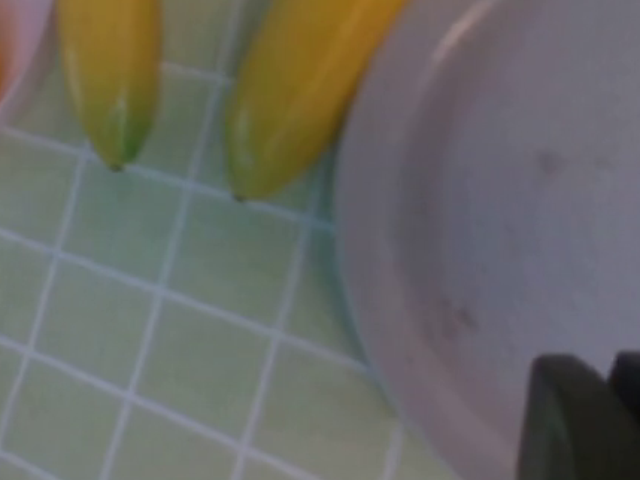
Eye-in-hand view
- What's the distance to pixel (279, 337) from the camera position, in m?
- 0.308 metres
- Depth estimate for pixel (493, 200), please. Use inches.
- 11.1 inches
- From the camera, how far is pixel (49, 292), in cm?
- 34.9 centimetres
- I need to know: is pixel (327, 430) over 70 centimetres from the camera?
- no
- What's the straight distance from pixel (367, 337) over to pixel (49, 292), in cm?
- 13.7 centimetres
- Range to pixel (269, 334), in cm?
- 31.0 centimetres
